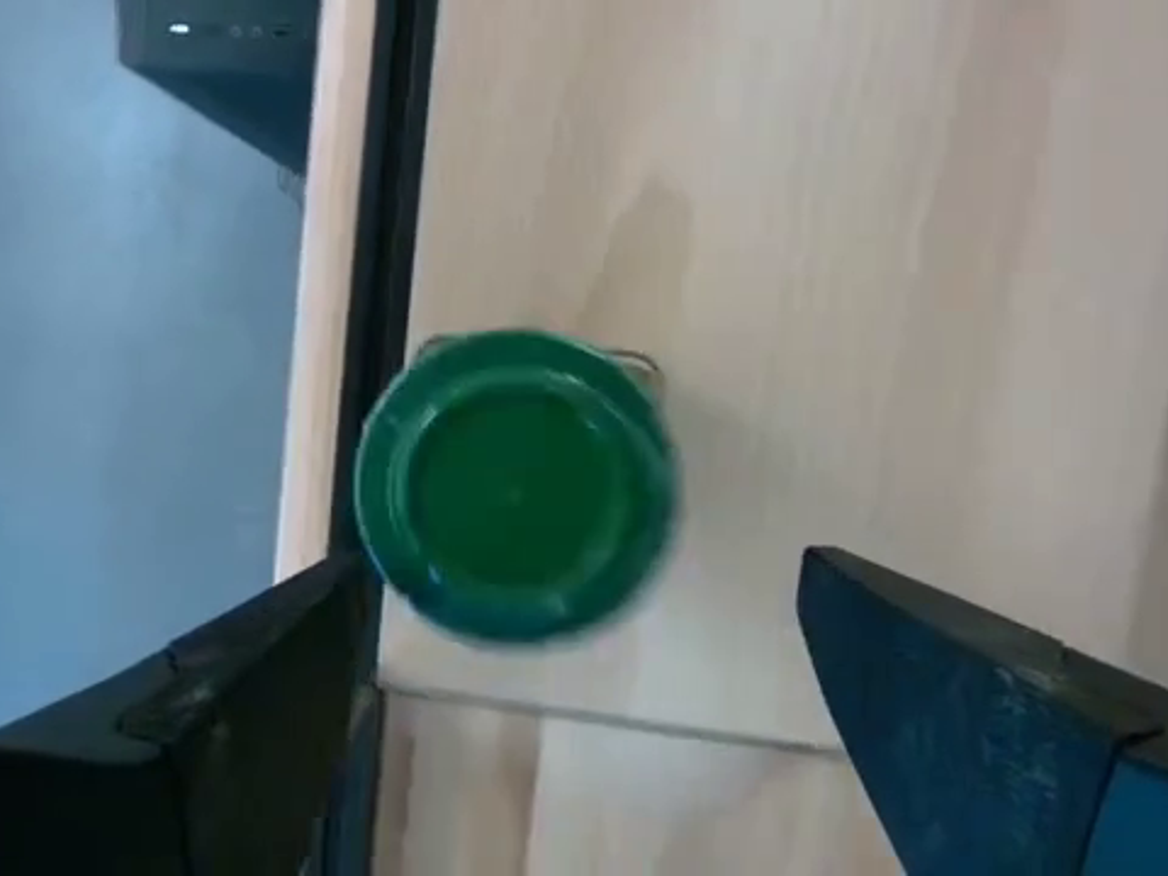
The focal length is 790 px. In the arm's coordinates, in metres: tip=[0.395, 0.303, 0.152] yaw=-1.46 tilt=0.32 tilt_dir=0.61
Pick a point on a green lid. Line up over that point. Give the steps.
Green lid: at (514, 461)
Going straight down, the gripper lands at: (584, 581)
Offset right in the image: about -0.009 m
Offset up in the image: about 0.018 m
Image right, in the arm's axes = (cos(yaw), sin(yaw)) = (cos(-1.46), sin(-1.46)) = (0.111, -0.994)
Image up, in the arm's axes = (-sin(yaw), cos(yaw)) = (0.994, 0.111)
Move = offset right * image right + offset up * image up = -0.009 * (0.111, -0.994) + 0.018 * (0.994, 0.111) = (0.017, 0.011) m
New position = tip + move = (0.395, 0.303) + (0.017, 0.011) = (0.412, 0.314) m
Distance to move = sqrt(0.017^2 + 0.011^2) = 0.02025 m
Lined up already (within 0.02 m)? 0.02025 >= 0.02, so no
